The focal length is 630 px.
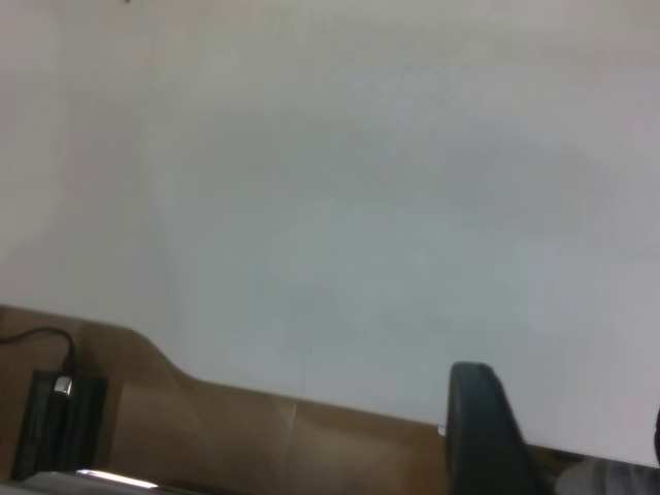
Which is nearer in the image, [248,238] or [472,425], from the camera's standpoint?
[472,425]

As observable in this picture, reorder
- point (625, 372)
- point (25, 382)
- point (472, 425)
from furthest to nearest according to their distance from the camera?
point (25, 382) > point (625, 372) > point (472, 425)

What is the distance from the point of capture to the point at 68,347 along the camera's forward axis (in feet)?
5.360

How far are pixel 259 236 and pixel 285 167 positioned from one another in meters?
0.053

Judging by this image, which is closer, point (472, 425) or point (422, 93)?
point (472, 425)

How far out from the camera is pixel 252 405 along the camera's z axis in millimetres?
1517

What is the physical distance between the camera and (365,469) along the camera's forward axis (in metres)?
1.458

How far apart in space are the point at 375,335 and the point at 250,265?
0.097 metres

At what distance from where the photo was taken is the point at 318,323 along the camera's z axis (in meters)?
0.411

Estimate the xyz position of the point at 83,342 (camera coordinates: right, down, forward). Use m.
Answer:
(-0.610, 0.228, 1.597)

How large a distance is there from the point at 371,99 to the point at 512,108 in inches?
3.86

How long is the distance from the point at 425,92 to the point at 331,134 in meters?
0.074

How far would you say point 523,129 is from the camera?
1.434 feet

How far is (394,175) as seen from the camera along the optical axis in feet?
1.425

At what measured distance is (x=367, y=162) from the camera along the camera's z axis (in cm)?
43.8

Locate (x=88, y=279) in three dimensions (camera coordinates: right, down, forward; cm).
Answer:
(-16.0, 1.8, 42.9)

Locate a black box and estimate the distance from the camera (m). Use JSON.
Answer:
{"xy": [57, 423], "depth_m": 1.516}

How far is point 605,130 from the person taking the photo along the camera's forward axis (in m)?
0.433
